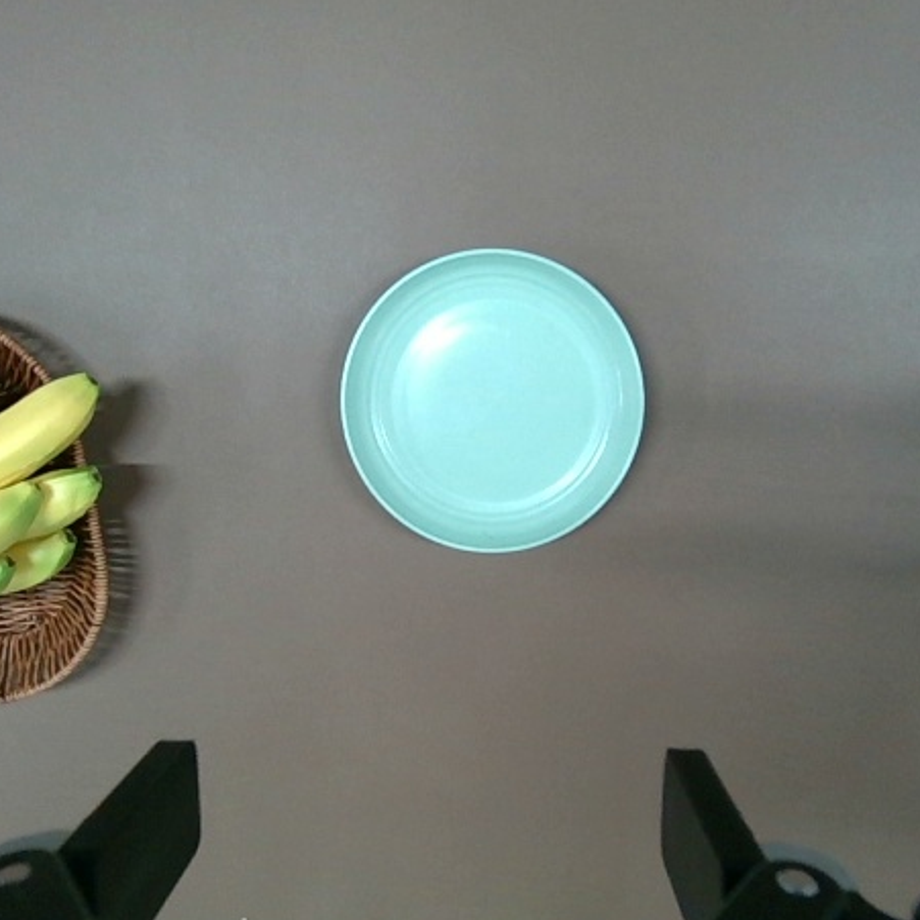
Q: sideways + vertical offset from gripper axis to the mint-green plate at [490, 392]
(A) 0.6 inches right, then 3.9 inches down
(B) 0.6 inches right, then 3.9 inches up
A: (B)
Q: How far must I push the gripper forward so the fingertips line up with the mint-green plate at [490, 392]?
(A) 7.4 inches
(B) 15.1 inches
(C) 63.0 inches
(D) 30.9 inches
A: (B)
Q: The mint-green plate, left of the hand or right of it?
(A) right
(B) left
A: (A)
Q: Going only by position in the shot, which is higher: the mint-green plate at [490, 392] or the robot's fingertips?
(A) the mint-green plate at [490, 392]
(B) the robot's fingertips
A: (A)
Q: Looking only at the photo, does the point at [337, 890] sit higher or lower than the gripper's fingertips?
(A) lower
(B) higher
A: (A)
